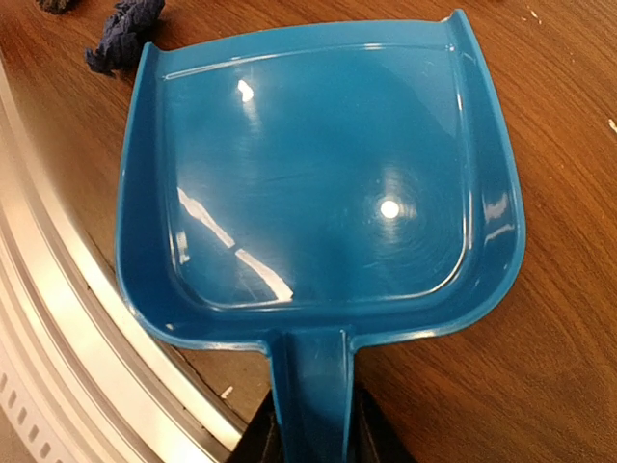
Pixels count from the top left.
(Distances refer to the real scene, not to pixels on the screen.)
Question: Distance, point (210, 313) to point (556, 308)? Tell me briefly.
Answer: Somewhere around 11.6 centimeters.

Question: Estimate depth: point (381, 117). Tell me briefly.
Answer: 10.1 centimeters or so.

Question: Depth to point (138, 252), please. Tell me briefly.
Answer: Its depth is about 9.1 centimeters.

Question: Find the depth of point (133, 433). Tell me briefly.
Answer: I'd say 9.9 centimeters.

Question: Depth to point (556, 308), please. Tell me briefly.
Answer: Approximately 8.8 centimeters.

